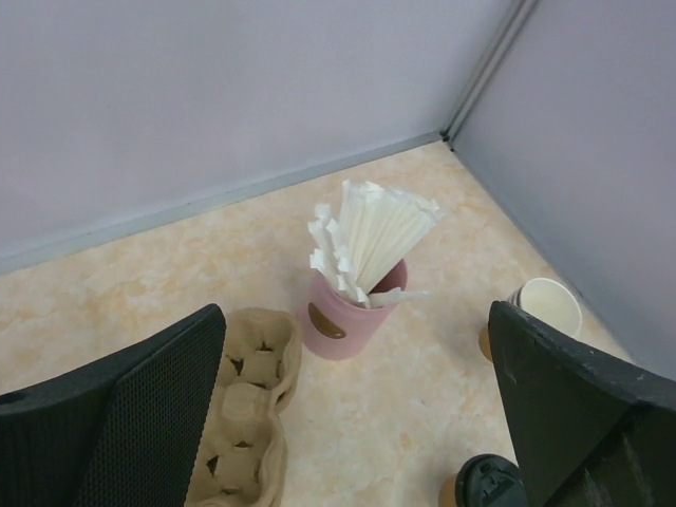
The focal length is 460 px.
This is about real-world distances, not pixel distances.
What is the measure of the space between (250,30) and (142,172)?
0.775 feet

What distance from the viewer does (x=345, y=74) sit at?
67.5cm

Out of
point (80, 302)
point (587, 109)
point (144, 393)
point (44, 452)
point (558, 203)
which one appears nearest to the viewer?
point (44, 452)

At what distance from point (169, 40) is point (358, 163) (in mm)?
420

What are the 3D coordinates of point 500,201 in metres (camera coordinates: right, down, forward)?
(0.319, -0.103, 0.882)

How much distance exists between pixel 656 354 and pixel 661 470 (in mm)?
879

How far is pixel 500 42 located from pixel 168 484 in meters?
0.88

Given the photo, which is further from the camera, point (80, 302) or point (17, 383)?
point (80, 302)

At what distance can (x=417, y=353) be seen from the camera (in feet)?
2.15

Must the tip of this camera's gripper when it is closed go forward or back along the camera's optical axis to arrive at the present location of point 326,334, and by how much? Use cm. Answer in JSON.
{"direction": "forward", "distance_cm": 41.0}

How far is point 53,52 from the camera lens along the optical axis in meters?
0.43

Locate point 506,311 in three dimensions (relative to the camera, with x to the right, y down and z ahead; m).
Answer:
(0.050, 0.017, 0.132)

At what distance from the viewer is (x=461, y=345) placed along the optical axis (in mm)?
679

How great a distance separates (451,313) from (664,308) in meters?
0.37

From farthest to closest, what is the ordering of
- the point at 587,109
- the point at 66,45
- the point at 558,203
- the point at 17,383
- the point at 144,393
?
the point at 558,203
the point at 587,109
the point at 17,383
the point at 66,45
the point at 144,393

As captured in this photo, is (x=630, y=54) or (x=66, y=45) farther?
(x=630, y=54)

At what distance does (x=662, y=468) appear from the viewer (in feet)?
0.21

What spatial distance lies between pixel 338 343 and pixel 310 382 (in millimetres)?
71

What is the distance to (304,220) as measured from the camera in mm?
736

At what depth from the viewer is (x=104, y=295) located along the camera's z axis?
0.59 m

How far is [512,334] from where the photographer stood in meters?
0.12

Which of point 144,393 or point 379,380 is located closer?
point 144,393

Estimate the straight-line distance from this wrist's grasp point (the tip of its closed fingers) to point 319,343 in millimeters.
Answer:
449

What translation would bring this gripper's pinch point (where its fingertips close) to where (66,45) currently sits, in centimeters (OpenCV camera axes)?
(-26.2, -21.5, 28.7)

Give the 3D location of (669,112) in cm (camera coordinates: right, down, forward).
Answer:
(47.7, -20.3, 63.2)

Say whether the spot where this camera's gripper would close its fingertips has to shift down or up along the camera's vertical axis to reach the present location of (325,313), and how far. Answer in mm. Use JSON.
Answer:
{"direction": "down", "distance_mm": 50}

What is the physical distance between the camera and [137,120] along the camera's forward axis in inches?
21.52
